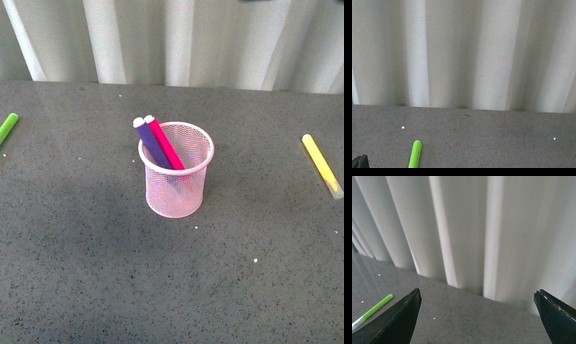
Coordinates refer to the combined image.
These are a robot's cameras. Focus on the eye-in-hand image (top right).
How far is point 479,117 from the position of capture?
0.629 metres

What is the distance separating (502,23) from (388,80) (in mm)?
284

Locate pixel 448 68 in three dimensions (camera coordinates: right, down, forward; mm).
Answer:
(-34, -32, 623)

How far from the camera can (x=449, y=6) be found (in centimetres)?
55.4

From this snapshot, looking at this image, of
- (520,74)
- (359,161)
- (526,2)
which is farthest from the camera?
(520,74)

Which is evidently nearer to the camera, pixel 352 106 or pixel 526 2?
pixel 526 2

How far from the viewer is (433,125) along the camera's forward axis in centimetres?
59.6

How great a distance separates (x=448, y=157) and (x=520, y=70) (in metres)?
0.263

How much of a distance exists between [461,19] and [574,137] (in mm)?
334

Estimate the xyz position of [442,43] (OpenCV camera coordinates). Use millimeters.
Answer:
(-45, -81, 586)

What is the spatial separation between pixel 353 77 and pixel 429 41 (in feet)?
0.604

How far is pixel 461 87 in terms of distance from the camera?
0.663m

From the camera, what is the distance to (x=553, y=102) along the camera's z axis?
665 millimetres

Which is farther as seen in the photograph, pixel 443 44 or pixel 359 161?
pixel 443 44

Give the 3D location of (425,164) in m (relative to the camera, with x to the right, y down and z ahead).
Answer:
(-0.067, 0.141, 0.489)

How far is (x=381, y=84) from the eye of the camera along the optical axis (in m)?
0.648

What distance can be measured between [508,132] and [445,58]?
7.99 inches

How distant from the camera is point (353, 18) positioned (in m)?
0.547

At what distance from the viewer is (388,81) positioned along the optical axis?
0.654 meters

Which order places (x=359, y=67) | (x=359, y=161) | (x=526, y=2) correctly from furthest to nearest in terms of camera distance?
(x=359, y=67), (x=526, y=2), (x=359, y=161)

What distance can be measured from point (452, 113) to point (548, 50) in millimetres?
250

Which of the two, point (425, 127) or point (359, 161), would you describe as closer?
point (359, 161)

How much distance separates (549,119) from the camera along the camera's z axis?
0.643 m
